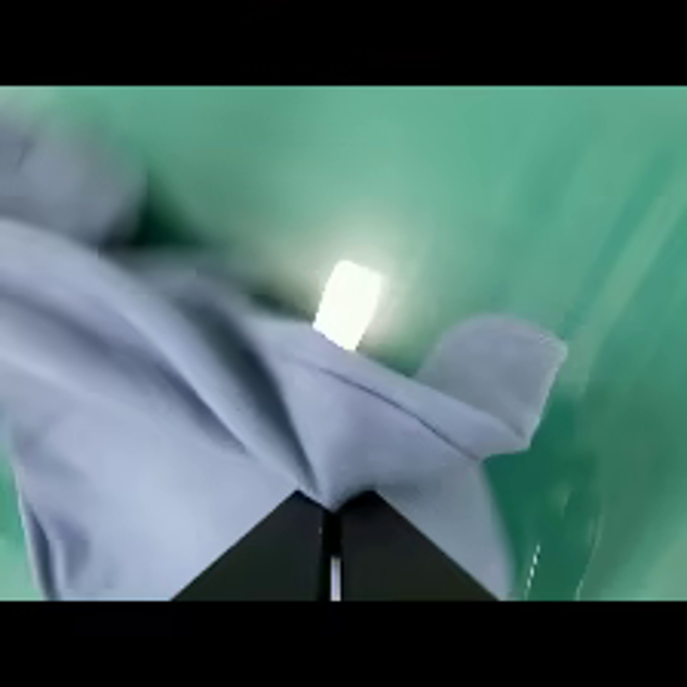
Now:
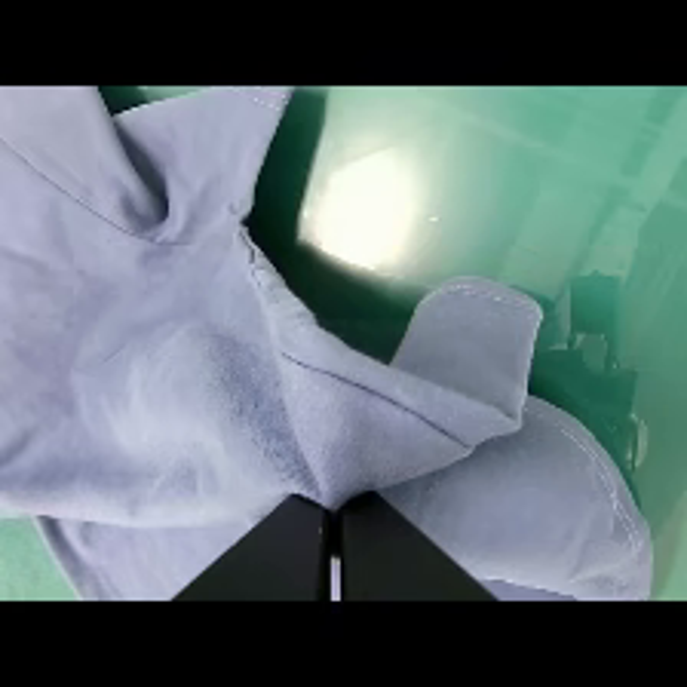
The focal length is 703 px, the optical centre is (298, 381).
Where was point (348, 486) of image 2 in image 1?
moved
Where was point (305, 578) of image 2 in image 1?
on the gripper
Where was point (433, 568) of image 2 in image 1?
on the gripper
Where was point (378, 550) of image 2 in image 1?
on the gripper
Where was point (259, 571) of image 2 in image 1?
on the gripper
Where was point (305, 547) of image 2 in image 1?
on the gripper
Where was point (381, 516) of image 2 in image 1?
on the gripper
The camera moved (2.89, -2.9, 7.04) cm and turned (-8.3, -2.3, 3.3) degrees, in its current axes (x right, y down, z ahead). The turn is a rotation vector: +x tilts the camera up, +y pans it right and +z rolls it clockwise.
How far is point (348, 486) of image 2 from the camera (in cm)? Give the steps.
In image 1: it moved, so can't triangulate
Depth ≈ 15.3 cm
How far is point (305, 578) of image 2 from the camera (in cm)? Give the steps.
In image 1: it moves with the camera, so can't triangulate
Depth ≈ 11.3 cm
